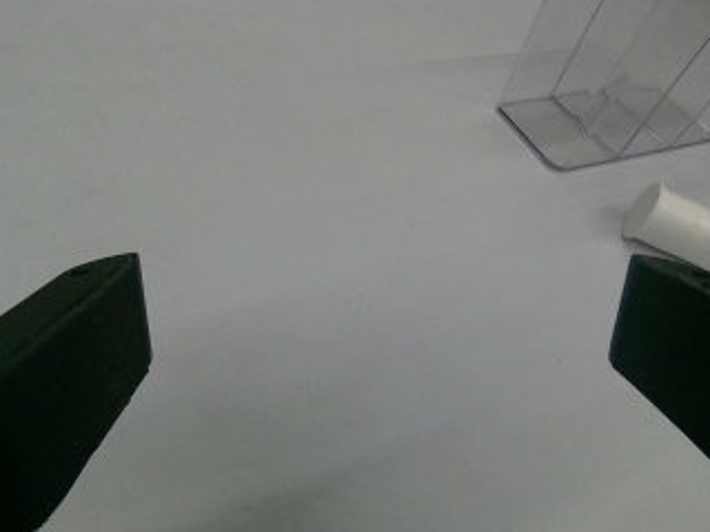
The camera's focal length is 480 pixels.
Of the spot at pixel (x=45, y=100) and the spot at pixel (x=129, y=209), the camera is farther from the spot at pixel (x=45, y=100).
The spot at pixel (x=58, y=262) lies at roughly 17.5 cm from the camera.
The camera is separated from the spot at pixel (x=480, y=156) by 25.0 cm.
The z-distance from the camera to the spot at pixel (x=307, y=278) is 18.8 cm.
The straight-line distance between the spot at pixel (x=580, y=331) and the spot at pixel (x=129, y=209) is 18.8 cm.
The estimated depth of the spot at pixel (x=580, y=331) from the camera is 19.2 cm.
